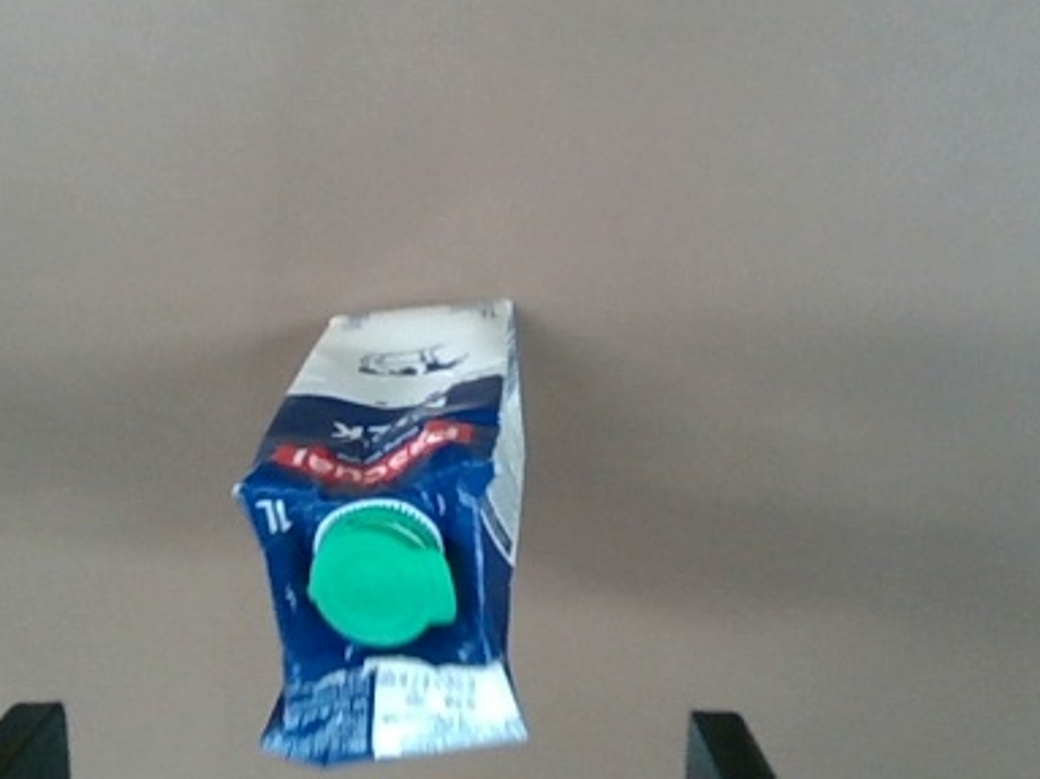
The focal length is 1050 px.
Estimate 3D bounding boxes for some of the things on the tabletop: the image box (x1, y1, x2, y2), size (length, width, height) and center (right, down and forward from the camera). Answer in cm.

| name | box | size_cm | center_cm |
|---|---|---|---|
| blue milk carton | [236, 301, 527, 765] | [7.3, 6.9, 19.7] | [-3.3, 2.6, 34.0] |

